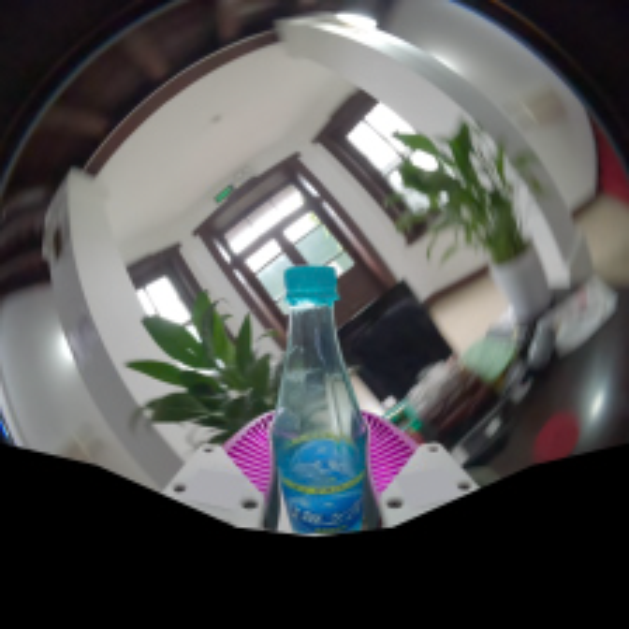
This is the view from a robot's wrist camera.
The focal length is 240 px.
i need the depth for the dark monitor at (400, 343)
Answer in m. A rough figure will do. about 0.89 metres
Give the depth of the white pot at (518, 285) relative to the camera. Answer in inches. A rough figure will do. about 16 inches
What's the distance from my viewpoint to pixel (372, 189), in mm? about 2992 millimetres
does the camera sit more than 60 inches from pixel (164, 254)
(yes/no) yes
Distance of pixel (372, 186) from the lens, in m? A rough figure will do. about 2.98 metres
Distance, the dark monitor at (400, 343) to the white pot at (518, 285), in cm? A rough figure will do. about 53 centimetres
